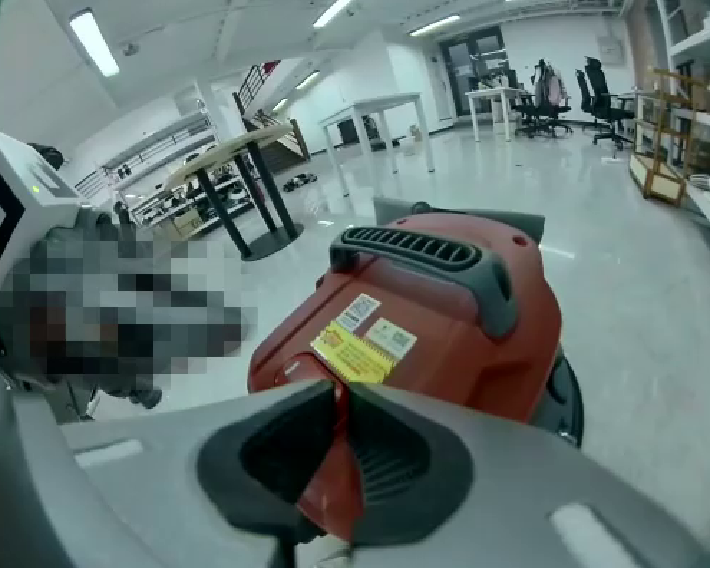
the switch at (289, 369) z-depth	139 millimeters
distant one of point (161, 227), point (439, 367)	point (161, 227)
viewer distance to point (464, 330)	117 millimeters
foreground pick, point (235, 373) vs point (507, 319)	point (507, 319)
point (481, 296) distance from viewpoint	99 millimeters
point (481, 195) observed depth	1230 millimeters
